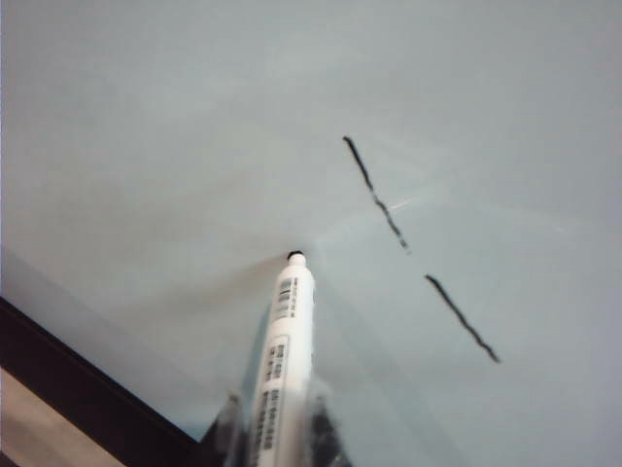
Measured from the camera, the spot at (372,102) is 15.0 cm away.
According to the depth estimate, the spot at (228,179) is 19.1 cm from the camera.
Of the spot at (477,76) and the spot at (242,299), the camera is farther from the spot at (242,299).
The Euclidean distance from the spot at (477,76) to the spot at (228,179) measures 10.6 cm.
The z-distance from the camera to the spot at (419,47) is 13.7 cm.
